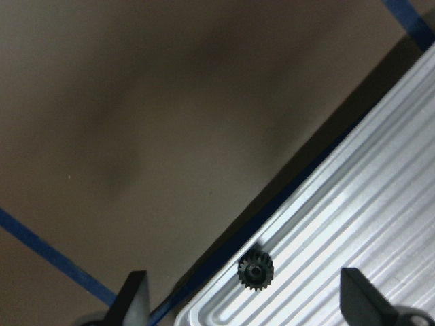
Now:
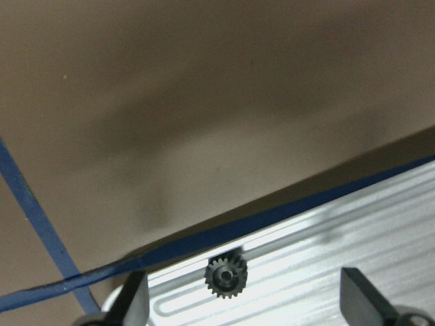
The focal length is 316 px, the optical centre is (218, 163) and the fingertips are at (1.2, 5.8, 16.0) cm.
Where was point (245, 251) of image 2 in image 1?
[263, 245]
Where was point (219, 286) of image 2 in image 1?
[254, 281]
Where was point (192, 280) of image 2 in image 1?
[233, 285]
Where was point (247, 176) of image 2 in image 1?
[236, 188]
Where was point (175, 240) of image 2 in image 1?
[205, 260]
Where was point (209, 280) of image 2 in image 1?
[243, 280]
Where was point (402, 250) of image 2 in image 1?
[387, 190]
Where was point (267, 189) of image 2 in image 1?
[256, 190]
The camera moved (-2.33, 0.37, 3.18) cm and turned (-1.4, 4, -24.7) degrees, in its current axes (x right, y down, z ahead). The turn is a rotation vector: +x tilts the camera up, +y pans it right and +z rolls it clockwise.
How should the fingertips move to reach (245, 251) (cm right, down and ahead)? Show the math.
Same point in image 1: (263, 245)
Lens distortion: small
With the camera's turn undone = (263, 245) rotated by (1.4, -4, 24.7) degrees = (205, 243)
Disparity in x = 205 - 245 = -40 px
Pixels from centre = 205 - 218 = -13 px
Depth = (focal length * move right - pixels from centre * move ahead) / disparity = (316 * (-2.33) - (-13) * 3.18) / (-40) = (-736.28 - (-41.34)) / (-40) = -694.94 / (-40) = 17.4 cm
Right of the camera = (x - centre x) * depth / focal length = (245 - 218) * 17.4 / 316 = 1.5 cm
Down from the camera = (y - centre y) * depth / focal length = (251 - 163) * 17.4 / 316 = 4.8 cm
Offset = (right, down, depth) - fingertips = (1.5, 4.8, 17.4) - (1.2, 5.8, 16.0) = (0.3, -1.0, 1.4) cm
Between the fingers? maybe
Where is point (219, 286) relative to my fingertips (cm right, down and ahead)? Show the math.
Same point in image 1: (254, 281)
Lens distortion: small
With the camera's turn undone = (254, 281) rotated by (1.4, -4, 24.7) degrees = (182, 272)
Disparity in x = 182 - 219 = -37 px
Pixels from centre = 182 - 218 = -36 px
Depth = (focal length * move right - pixels from centre * move ahead) / disparity = (316 * (-2.33) - (-36) * 3.18) / (-37) = (-736.28 - (-114.48)) / (-37) = -621.8 / (-37) = 16.8 cm
Right of the camera = (x - centre x) * depth / focal length = (219 - 218) * 16.8 / 316 = 0.1 cm
Down from the camera = (y - centre y) * depth / focal length = (286 - 163) * 16.8 / 316 = 6.5 cm
Offset = (right, down, depth) - fingertips = (0.1, 6.5, 16.8) - (1.2, 5.8, 16.0) = (-1.1, 0.7, 0.8) cm
Between the fingers? maybe
